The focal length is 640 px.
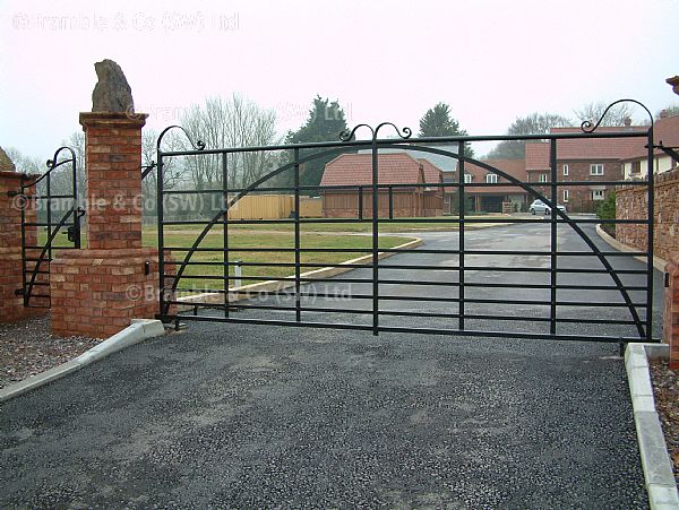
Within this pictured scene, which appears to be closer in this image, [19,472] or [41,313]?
[19,472]

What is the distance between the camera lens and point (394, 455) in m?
4.12

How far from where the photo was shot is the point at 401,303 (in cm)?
1048

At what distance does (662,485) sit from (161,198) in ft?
20.4

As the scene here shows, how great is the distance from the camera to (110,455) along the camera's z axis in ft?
14.0

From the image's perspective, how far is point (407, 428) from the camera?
4543 mm

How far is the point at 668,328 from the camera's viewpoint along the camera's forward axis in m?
5.47

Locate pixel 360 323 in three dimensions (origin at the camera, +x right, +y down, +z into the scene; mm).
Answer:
(277, 914, 8414)

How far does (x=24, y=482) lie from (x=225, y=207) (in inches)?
156

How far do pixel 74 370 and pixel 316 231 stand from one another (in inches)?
1050

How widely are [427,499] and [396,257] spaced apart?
49.2ft

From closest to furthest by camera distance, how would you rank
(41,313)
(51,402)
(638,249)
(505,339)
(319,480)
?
(319,480)
(51,402)
(505,339)
(41,313)
(638,249)

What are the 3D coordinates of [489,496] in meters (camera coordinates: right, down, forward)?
(0.84, 1.35, 3.55)

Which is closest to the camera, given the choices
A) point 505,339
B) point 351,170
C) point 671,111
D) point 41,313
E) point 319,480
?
point 319,480

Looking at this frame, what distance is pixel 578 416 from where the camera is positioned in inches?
182

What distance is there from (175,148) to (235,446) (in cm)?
1841

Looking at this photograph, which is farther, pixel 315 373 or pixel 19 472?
pixel 315 373

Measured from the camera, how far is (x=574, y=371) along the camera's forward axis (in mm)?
5656

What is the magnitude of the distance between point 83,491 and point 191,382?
1968mm

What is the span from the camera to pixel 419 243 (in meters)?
22.5

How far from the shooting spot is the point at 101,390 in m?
5.62

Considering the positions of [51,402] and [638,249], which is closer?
[51,402]

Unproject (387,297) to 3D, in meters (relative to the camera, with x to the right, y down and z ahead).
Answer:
(0.52, 0.46, 6.85)
